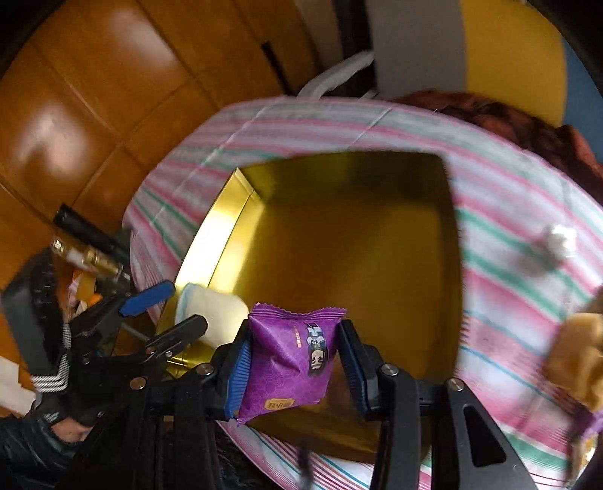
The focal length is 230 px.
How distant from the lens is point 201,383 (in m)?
0.069

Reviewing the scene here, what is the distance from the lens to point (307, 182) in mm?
269

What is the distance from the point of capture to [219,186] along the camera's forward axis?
13.07 inches

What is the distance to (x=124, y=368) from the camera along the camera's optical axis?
0.328 ft

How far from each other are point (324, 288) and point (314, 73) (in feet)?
4.739

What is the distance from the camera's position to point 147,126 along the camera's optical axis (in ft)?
2.017

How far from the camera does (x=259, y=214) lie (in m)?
0.273

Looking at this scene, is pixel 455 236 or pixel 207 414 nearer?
pixel 207 414

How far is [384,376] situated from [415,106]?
1.887 ft

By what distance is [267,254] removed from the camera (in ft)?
0.790

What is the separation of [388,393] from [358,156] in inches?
8.66

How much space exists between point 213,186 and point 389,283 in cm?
29.3

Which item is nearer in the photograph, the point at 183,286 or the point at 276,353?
the point at 276,353

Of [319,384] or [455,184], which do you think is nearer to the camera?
[319,384]

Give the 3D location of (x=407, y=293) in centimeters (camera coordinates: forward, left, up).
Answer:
(17.6, -9.2, -2.6)

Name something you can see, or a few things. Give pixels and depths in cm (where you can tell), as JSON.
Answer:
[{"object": "purple snack packet", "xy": [292, 354], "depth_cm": 9.5}, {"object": "shallow gold box", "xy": [211, 241]}, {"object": "small white wad", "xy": [562, 241]}]

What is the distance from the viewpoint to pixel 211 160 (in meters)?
0.384

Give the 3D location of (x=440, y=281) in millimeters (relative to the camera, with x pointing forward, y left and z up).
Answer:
(169, -122, -16)
